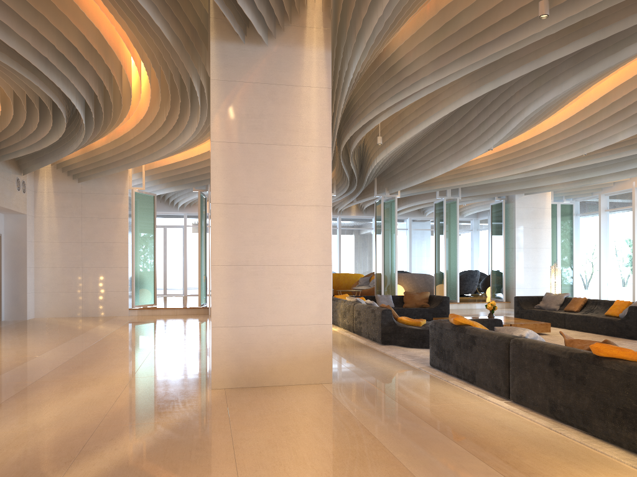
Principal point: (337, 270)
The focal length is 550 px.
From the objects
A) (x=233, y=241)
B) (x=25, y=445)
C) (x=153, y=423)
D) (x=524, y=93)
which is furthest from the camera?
(x=524, y=93)

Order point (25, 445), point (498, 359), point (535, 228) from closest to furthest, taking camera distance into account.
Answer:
point (25, 445) < point (498, 359) < point (535, 228)

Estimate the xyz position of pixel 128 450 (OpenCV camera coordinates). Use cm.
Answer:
(-139, 120, 367)

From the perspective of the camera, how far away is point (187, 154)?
13.3 metres

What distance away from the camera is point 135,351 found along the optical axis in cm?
822

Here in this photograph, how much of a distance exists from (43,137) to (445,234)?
36.0ft

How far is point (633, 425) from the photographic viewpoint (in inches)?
137

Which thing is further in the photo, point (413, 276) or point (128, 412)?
point (413, 276)

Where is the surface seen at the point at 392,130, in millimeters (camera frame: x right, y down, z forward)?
(1007, -2550, 10063)

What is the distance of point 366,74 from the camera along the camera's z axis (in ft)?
25.9

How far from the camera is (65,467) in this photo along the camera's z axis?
11.0 ft

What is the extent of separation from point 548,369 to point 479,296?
55.1ft

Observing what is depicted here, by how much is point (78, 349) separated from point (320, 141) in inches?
205

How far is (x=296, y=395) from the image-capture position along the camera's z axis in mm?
5253

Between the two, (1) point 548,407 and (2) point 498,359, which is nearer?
(1) point 548,407

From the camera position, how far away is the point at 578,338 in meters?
9.51

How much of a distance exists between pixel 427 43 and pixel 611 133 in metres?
5.12

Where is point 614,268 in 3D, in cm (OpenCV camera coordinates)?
(832, -5, 1659)

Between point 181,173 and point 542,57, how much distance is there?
35.4ft

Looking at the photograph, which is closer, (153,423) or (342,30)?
(153,423)

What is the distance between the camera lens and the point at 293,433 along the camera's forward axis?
4.03 meters

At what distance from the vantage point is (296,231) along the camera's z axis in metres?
5.75

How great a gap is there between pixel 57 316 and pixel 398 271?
41.4 feet
